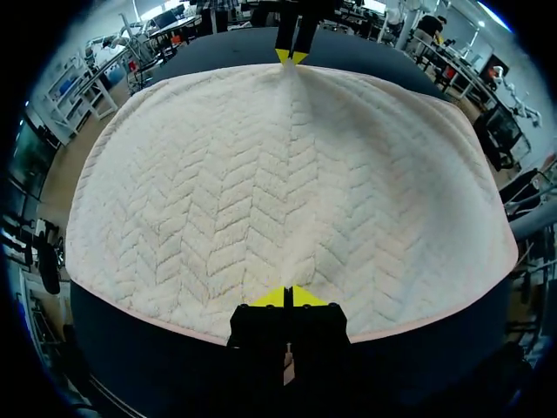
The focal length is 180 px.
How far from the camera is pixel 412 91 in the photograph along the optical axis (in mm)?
205

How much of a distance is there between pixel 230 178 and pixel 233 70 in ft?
0.619

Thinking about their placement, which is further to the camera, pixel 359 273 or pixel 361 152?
pixel 361 152

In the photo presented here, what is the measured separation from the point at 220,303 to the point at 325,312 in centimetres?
7.2

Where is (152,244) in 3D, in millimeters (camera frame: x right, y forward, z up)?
(-109, 121, -23)

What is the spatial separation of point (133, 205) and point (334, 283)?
18.6cm

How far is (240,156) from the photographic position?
0.146 meters

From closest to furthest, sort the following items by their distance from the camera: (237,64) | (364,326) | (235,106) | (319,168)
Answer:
(364,326) → (319,168) → (235,106) → (237,64)

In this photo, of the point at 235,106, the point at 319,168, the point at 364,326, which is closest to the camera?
the point at 364,326

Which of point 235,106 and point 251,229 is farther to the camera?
point 235,106

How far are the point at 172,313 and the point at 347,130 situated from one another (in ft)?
0.722

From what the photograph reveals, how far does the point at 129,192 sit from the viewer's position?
13.3 centimetres

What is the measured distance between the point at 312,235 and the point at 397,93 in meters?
0.261

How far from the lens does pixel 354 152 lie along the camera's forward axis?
0.152m

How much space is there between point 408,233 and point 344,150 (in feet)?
0.305

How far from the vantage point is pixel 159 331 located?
9.9cm

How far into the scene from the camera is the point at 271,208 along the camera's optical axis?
0.438ft

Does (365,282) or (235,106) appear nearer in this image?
(365,282)

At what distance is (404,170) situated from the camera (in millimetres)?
151

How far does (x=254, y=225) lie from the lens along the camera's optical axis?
13.0 centimetres

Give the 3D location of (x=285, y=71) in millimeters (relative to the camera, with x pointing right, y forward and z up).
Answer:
(-1, 190, 191)

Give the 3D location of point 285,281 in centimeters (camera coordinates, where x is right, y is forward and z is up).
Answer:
(0.0, 11.8, -4.4)

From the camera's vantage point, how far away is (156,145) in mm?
150
